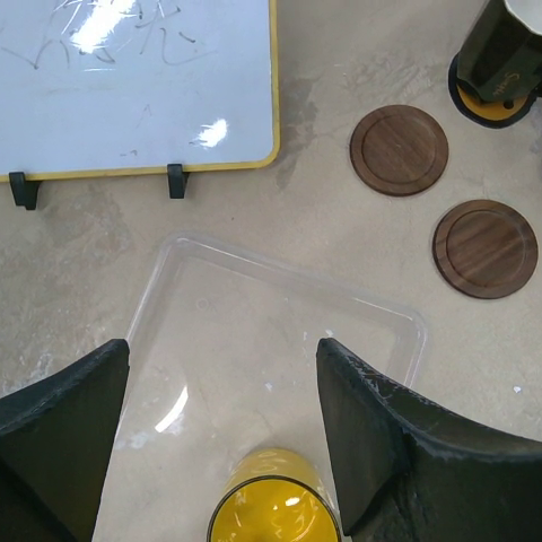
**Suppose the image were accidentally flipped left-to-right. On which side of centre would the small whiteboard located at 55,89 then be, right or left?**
Right.

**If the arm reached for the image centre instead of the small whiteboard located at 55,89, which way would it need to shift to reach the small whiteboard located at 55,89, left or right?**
Left.

